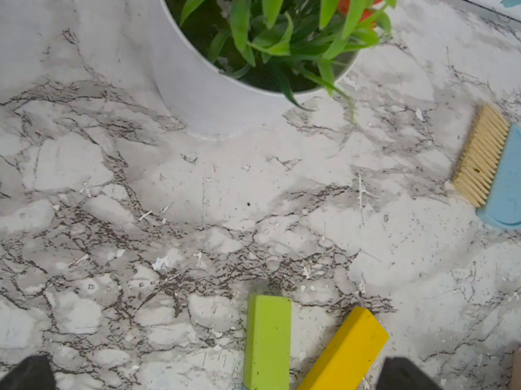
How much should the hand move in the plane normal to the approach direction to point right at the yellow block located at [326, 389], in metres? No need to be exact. 0.08 metres right, 0.17 metres down
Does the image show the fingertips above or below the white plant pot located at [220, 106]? below
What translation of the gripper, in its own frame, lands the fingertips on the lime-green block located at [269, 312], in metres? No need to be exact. 0.04 metres right, 0.12 metres down, 0.13 metres forward
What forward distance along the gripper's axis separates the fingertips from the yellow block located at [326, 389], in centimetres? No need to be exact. 10 centimetres
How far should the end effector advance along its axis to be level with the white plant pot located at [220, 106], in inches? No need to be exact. 5 inches
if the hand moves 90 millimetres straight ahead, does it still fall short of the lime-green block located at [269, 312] yes
